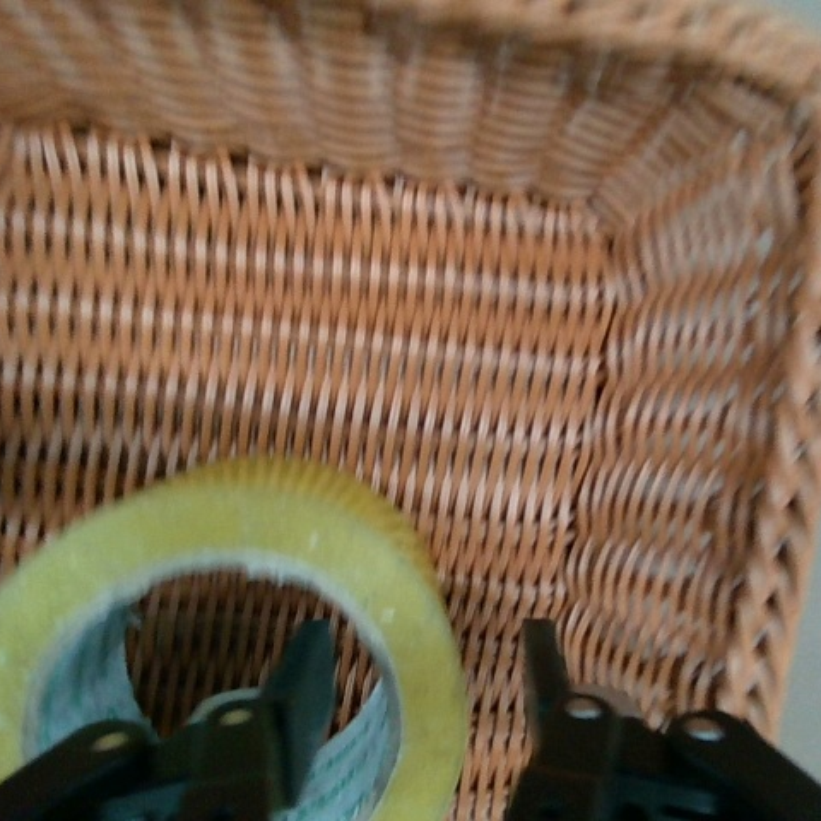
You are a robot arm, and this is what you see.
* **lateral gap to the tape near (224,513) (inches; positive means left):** +1.6
